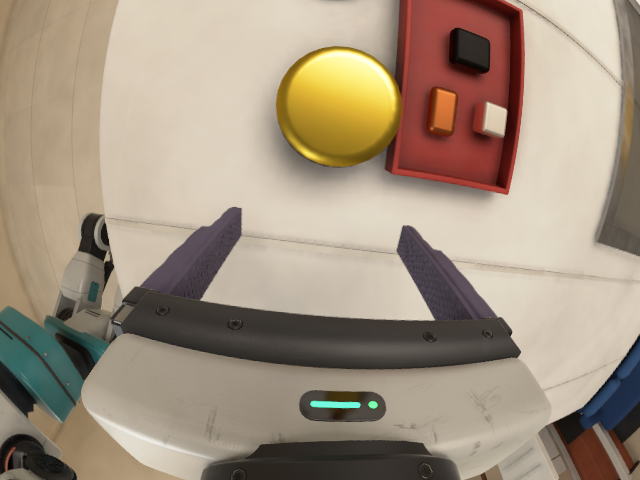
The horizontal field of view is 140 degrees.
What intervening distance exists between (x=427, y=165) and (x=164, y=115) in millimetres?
274

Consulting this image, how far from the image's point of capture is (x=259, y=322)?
72mm

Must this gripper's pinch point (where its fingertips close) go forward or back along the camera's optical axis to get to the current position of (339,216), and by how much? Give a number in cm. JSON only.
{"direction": "forward", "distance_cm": 5.6}

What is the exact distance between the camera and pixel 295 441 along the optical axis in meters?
0.04

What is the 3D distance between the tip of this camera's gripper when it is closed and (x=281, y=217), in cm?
7.1

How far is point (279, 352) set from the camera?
6.3 cm

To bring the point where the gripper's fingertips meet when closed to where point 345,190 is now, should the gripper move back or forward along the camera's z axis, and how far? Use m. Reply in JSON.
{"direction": "forward", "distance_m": 0.046}

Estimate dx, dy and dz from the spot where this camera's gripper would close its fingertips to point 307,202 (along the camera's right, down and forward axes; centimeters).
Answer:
(-1.4, -2.9, 5.1)

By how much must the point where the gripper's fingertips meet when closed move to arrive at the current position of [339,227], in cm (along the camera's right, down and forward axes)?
(1.9, -0.5, 6.1)

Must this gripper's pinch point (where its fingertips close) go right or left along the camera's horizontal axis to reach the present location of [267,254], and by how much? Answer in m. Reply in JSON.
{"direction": "left", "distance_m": 0.058}

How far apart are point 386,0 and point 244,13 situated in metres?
0.14

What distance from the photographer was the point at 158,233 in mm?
272

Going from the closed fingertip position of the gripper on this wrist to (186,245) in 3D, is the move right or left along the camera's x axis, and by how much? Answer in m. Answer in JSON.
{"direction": "left", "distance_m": 0.074}

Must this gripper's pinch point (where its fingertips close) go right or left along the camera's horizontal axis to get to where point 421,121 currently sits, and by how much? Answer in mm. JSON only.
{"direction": "right", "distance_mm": 94}

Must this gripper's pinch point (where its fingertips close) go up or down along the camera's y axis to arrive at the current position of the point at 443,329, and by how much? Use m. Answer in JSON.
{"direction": "down", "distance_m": 0.037}

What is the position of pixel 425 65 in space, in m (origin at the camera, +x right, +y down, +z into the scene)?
(0.099, -0.164, 0.195)

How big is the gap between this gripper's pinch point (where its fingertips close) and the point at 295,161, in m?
0.08

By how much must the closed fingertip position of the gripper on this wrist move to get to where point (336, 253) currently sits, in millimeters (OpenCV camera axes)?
(16, 22, 69)

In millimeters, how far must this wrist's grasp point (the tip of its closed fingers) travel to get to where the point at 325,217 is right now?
59

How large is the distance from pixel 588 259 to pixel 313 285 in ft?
1.57
